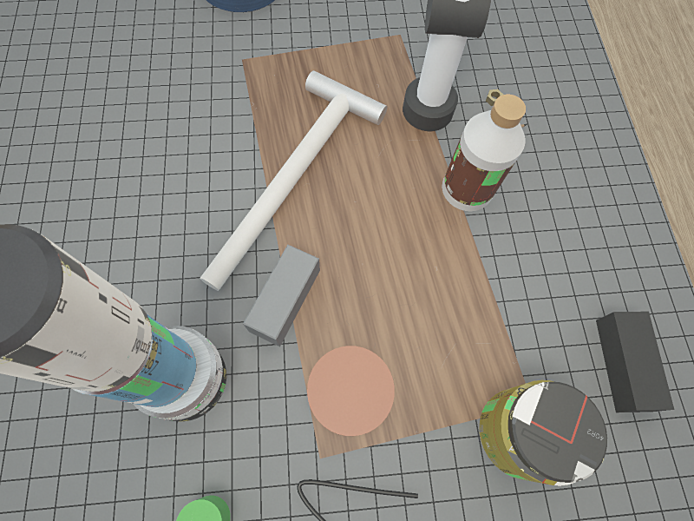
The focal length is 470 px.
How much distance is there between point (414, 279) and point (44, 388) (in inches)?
16.34

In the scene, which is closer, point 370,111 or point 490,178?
point 490,178

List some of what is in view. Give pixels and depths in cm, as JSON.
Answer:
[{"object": "can", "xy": [64, 318], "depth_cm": 21.9}, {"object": "bottle", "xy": [485, 154], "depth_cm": 47.9}, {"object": "block", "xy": [283, 295], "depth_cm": 49.3}, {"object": "coaster", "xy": [350, 391], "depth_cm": 49.5}]

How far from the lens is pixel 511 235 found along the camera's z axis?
572mm

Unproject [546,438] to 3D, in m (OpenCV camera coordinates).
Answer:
(0.169, 0.151, 0.398)

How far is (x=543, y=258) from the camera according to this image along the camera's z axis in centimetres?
56.2

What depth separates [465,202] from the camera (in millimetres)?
563

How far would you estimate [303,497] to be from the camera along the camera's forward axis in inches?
18.06

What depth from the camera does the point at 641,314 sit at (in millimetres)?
501

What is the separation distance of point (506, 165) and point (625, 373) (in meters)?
0.247

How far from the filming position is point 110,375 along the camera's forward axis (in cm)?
28.7

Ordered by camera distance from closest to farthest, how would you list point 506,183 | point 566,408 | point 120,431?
point 566,408, point 120,431, point 506,183

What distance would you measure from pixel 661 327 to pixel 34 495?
68.4cm

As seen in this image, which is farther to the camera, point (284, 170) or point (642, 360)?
point (284, 170)

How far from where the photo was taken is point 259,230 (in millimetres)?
547

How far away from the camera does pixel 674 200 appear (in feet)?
4.665

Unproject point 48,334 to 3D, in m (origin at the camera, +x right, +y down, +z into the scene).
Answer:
(-0.136, 0.034, 0.213)

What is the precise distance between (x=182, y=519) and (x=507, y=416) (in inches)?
11.99
